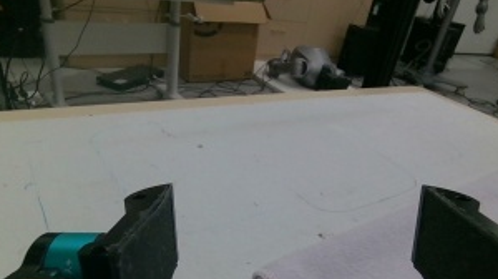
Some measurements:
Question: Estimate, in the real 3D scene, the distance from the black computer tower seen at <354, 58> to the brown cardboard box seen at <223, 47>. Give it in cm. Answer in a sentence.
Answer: The direct distance between the black computer tower seen at <354, 58> and the brown cardboard box seen at <223, 47> works out to 113.6 centimeters.

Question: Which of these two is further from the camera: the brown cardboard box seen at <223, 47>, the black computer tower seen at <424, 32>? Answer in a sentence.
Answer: In terms of distance to the camera, between the brown cardboard box seen at <223, 47> and the black computer tower seen at <424, 32> the larger belongs to the black computer tower.

